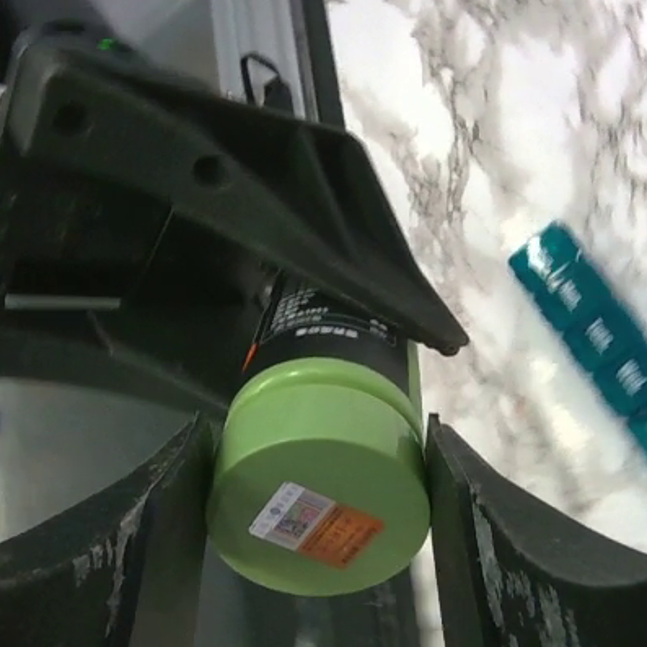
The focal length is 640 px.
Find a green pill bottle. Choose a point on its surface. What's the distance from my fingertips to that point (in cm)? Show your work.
Where the fingertips would meet: at (322, 438), depth: about 14.9 cm
Green pill bottle: at (316, 506), depth: about 13.4 cm
Ahead = object depth - fingertip depth = 13.4 - 14.9 = -1.5 cm
Right of the fingertips: about -0.1 cm
Down from the fingertips: about 1.2 cm
Distance = sqrt(ahead^2 + right^2 + down^2) = sqrt((-1.5)^2 + (-0.1)^2 + 1.2^2) = 1.9 cm
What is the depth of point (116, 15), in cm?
69.1
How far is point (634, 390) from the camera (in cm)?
33.4
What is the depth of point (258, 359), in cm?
16.0
